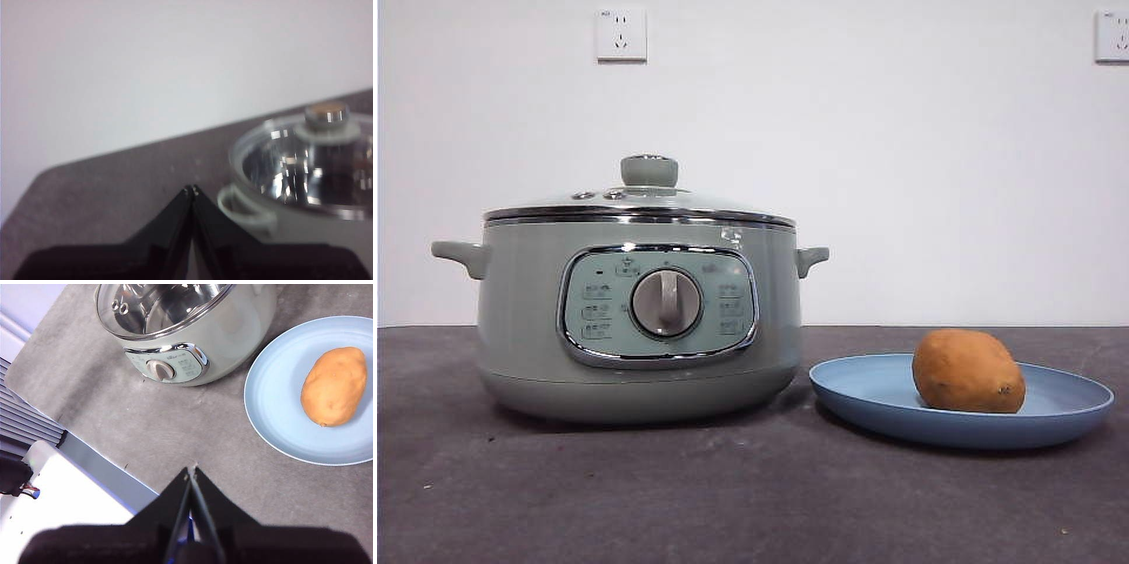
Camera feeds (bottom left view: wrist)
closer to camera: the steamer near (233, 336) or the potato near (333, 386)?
potato
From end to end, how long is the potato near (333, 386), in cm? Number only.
9.2
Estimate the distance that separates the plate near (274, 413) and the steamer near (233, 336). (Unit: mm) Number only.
114
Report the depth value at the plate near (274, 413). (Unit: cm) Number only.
35.3
